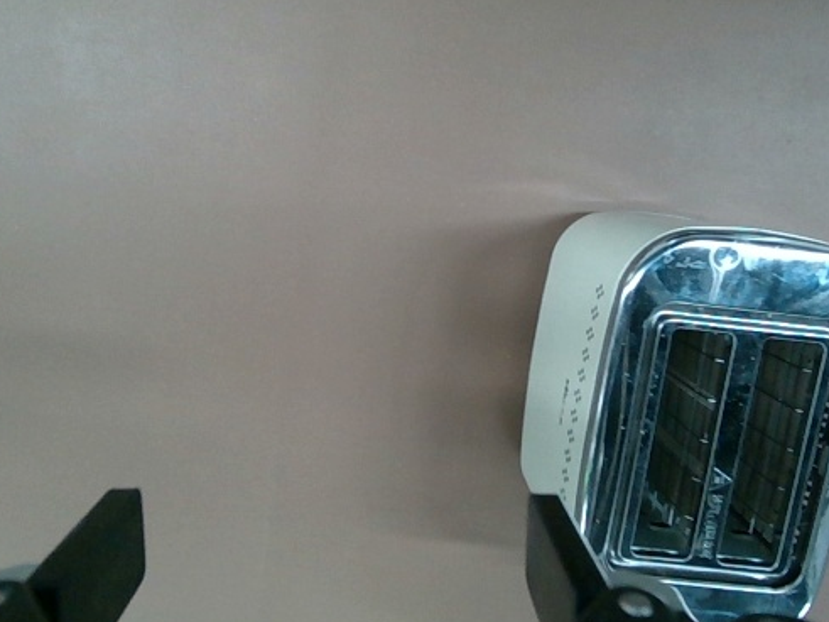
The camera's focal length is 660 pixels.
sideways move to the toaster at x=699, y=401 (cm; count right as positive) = +19.7
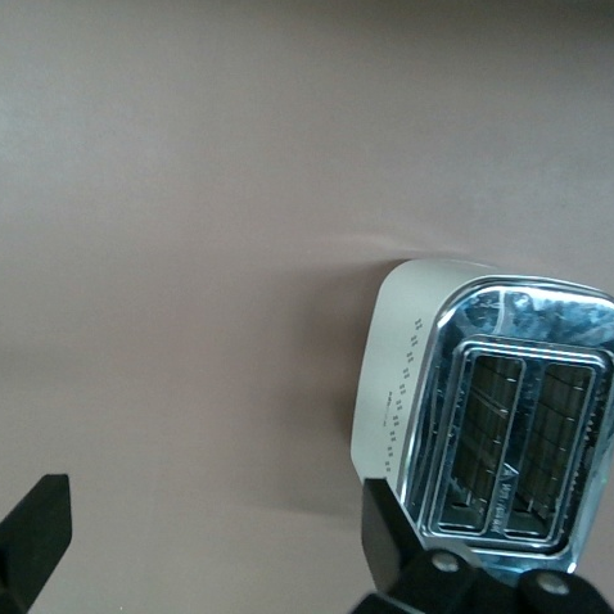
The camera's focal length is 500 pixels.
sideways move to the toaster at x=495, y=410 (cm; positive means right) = +19.4
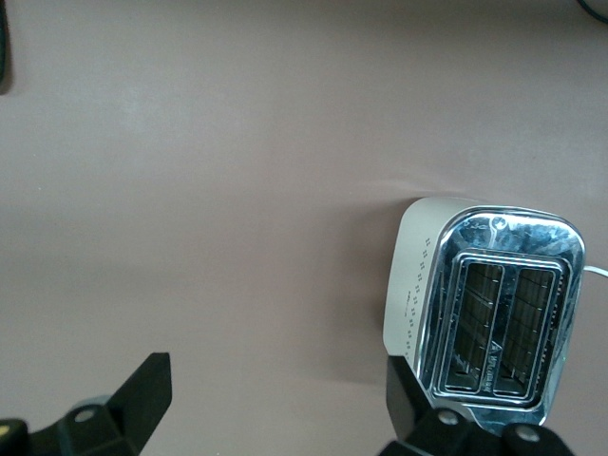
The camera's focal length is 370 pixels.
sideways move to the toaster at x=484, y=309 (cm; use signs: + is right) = +19.8
